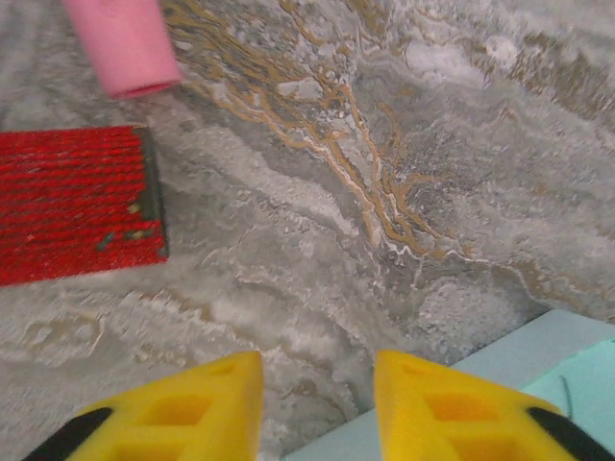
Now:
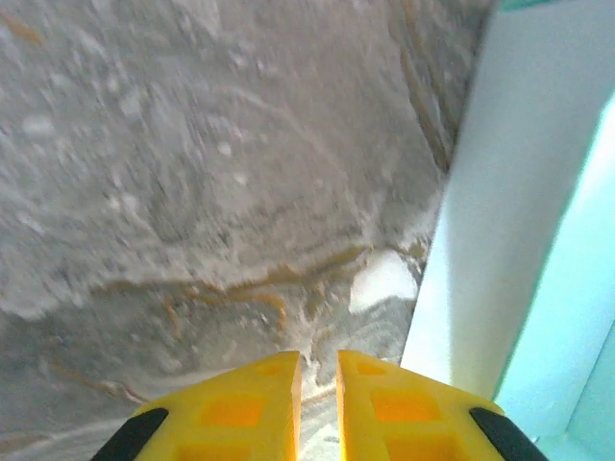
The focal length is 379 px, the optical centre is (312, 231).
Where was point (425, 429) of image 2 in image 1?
on the gripper
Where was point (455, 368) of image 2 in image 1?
out of view
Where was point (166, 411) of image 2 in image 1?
on the gripper
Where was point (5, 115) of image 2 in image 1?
out of view
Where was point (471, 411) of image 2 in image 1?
on the gripper
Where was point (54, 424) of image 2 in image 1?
out of view
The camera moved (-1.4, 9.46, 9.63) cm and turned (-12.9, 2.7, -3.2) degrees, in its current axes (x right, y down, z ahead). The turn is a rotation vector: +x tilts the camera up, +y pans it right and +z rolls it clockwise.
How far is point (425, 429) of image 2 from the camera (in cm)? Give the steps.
In image 1: it moves with the camera, so can't triangulate
Depth by eye ≈ 5.8 cm
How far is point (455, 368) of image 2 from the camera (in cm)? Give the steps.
In image 1: out of view, so can't triangulate
Depth by eye ≈ 9.5 cm
